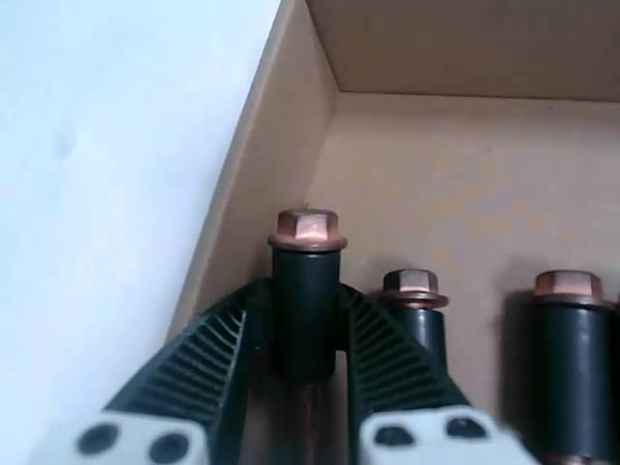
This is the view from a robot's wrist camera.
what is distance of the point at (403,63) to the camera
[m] Roughly 0.181 m.
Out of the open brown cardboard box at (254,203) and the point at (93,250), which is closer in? Looks like the open brown cardboard box at (254,203).
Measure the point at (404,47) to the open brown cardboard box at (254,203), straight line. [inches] Just about 3.4 in.
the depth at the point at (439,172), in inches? It's about 7.2 in away.
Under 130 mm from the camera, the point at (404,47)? Nope.
